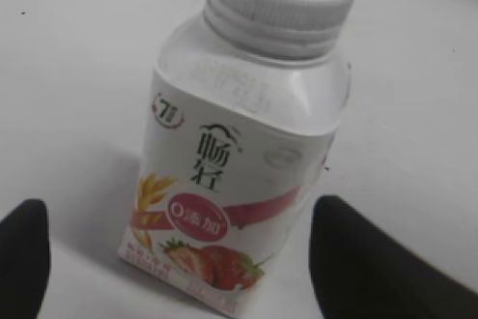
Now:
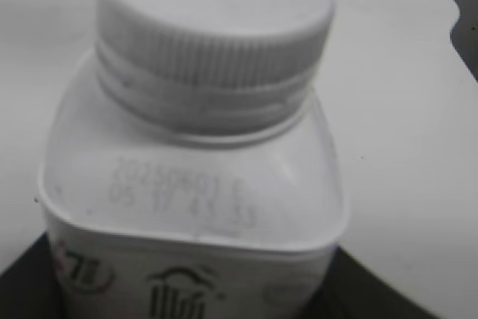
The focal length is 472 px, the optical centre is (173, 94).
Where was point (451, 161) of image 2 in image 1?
out of view
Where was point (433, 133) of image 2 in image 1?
out of view
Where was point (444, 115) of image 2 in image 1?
out of view
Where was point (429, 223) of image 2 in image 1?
out of view
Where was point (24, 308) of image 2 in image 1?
on the gripper
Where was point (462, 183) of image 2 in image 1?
out of view
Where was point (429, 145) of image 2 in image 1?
out of view
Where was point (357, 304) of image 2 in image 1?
on the gripper
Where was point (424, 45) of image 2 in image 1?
out of view
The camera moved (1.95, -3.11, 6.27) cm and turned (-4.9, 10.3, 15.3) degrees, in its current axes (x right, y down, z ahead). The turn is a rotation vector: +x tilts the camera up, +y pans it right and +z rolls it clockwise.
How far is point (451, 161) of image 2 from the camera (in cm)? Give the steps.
In image 1: out of view, so can't triangulate
Depth by eye ≈ 21.3 cm
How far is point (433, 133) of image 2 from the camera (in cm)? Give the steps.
In image 1: out of view, so can't triangulate
Depth by eye ≈ 22.5 cm
